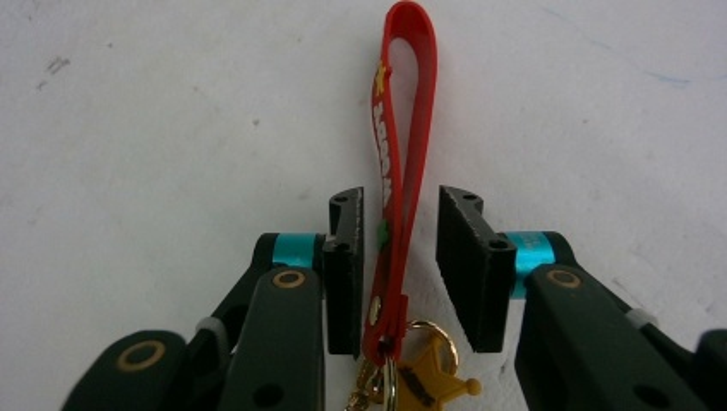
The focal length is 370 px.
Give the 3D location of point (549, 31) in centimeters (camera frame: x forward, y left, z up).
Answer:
(12.8, -6.5, 6.0)

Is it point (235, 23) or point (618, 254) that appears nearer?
point (618, 254)

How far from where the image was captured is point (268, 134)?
0.126m

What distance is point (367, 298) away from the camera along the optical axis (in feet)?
0.316

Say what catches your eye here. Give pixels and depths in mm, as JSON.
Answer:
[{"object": "strap", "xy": [402, 127], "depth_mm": 125}]

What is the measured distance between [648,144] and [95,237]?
180 mm

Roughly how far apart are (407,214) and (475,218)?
0.025 metres

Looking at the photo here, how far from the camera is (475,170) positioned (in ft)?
0.391

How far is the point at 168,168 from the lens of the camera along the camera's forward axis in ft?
0.407

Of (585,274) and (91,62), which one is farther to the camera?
(91,62)

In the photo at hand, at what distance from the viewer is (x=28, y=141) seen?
0.130 m

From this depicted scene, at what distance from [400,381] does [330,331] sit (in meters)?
0.038

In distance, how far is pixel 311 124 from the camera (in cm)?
12.6

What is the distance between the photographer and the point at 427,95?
0.120m

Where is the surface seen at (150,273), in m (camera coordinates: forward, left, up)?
(0.115, 0.066, -0.021)

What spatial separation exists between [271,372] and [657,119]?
13.7cm

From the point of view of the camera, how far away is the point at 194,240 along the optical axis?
11.7cm

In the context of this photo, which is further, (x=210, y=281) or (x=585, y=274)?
(x=210, y=281)
